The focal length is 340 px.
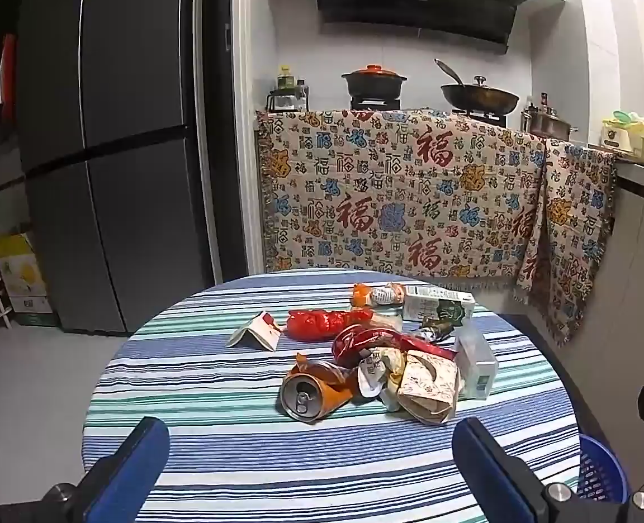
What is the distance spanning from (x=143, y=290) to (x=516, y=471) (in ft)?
4.411

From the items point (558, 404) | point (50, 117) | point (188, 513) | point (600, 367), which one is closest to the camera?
point (188, 513)

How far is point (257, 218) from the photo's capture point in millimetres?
1092

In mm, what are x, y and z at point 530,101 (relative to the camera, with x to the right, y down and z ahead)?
(1049, -860, 1370)

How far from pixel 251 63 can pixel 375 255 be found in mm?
746

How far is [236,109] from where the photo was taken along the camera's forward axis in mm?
919

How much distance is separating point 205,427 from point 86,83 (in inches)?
47.99

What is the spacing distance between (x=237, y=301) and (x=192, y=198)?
23.02 inches

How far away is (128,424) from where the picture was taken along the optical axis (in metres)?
0.317

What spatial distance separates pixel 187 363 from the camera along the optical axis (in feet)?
1.415

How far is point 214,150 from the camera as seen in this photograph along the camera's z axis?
3.175ft

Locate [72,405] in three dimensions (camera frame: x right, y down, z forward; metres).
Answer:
(-0.970, 0.517, 0.973)

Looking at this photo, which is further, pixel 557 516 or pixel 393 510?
pixel 393 510

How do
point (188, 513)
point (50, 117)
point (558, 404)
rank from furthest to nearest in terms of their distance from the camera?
point (50, 117), point (558, 404), point (188, 513)

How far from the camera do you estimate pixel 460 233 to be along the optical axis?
1084 millimetres

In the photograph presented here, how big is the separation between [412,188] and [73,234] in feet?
4.189

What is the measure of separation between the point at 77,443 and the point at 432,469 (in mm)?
1166

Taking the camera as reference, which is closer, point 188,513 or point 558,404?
point 188,513

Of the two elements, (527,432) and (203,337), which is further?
(203,337)

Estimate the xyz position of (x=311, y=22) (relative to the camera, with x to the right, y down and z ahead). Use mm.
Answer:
(-37, -1149, 1337)

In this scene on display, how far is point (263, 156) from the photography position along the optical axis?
102.9cm

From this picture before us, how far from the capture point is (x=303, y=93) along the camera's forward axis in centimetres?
136.1

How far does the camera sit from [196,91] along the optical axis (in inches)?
35.31
